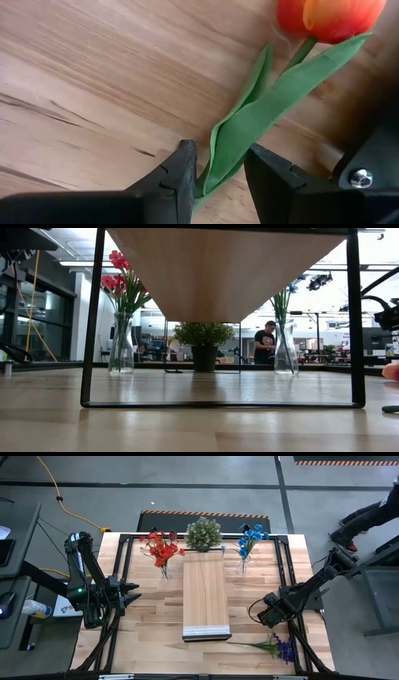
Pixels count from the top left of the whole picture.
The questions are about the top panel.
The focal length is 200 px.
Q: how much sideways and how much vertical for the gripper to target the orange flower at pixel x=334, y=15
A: right 3.5 cm; up 6.3 cm
